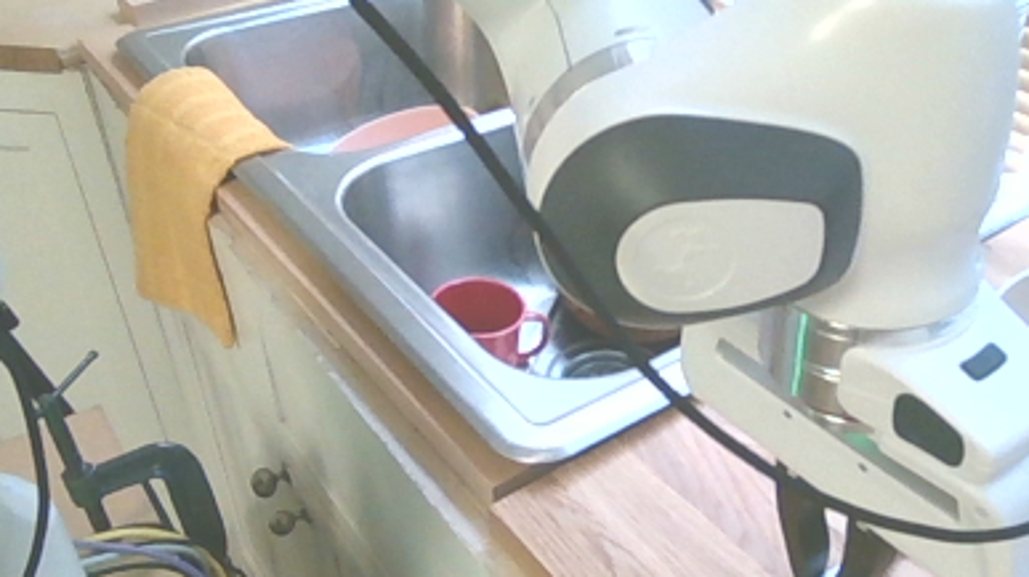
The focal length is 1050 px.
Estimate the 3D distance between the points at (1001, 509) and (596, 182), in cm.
19.8
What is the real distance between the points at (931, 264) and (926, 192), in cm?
3.5
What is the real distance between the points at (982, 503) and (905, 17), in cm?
18.6
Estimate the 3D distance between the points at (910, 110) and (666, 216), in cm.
8.7
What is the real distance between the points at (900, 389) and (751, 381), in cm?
11.5
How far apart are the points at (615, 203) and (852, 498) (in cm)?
21.3
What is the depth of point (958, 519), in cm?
42.1
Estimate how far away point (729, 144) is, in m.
0.33
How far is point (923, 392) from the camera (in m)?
0.39
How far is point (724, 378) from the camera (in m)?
0.52
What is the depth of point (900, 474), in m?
0.44
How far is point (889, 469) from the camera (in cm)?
44.6
